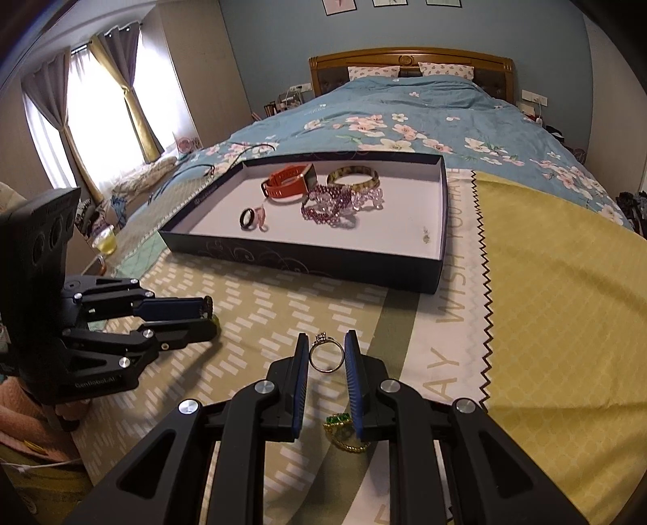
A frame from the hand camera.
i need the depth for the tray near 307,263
It's 18.2 cm away.
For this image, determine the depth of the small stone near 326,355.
Approximately 14.4 cm.
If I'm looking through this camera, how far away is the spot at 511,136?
The camera is 62.5 cm from the spot at 511,136.
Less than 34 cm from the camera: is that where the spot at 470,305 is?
yes
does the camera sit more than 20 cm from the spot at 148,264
yes
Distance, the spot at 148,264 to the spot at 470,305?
Best guess: 34.6 cm.
